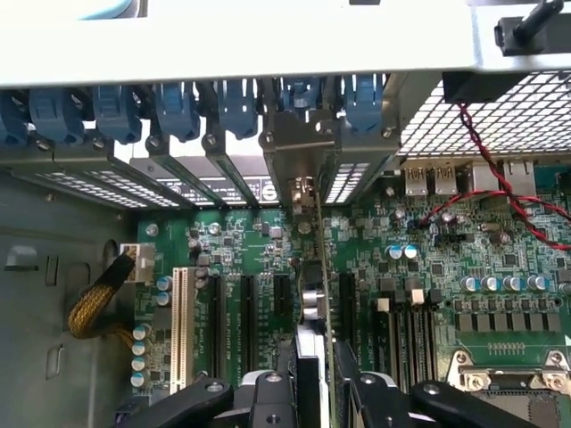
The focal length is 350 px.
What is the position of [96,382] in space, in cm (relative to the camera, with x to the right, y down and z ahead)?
(-10.4, 9.2, 19.3)

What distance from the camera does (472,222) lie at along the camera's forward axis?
22.2 centimetres

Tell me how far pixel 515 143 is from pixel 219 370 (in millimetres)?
208

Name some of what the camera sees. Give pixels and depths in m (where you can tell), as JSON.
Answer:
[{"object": "motherboard", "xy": [418, 267], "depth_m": 0.220}, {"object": "gpu", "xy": [318, 258]}, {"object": "yellow braided cable", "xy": [99, 300]}]

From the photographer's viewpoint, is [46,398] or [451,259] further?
[451,259]

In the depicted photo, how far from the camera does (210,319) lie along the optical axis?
21.9 cm

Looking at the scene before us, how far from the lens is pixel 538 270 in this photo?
217 mm

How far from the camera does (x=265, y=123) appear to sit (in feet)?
0.40

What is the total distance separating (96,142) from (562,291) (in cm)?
26.3

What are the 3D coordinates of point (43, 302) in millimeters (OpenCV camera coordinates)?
(-109, 38, 156)

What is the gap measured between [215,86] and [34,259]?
0.11 metres

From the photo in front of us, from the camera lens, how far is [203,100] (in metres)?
0.12

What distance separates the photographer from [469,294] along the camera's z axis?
21.6cm

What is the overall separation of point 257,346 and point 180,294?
5.7 cm

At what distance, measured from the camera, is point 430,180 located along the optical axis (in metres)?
0.22

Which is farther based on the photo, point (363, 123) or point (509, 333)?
point (509, 333)

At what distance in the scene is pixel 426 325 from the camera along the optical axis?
21.1 cm

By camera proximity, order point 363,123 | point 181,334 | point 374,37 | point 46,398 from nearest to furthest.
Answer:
point 374,37 → point 363,123 → point 46,398 → point 181,334
